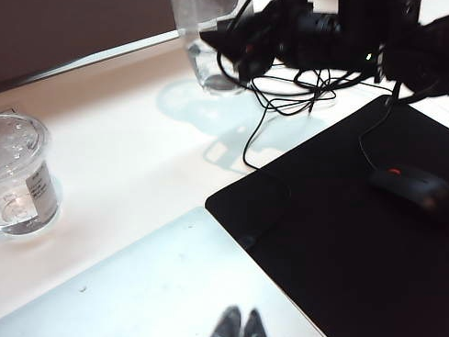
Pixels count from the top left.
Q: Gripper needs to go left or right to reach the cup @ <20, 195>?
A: Going by the photo, left.
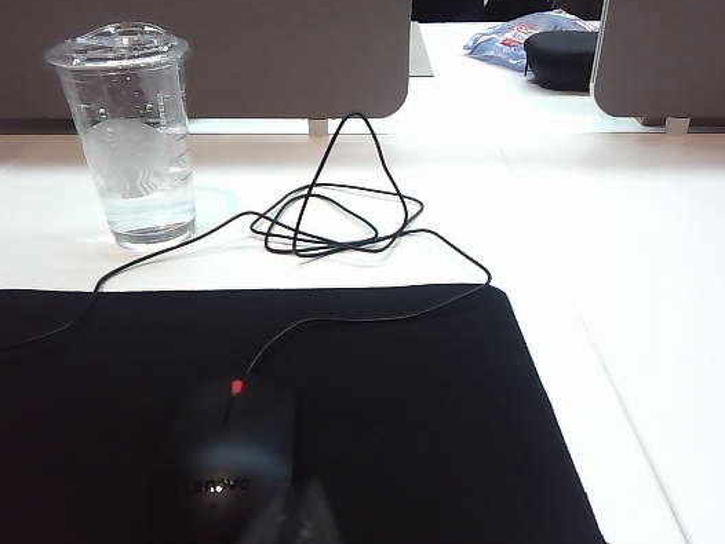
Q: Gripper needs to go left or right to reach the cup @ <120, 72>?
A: Going by the photo, left.
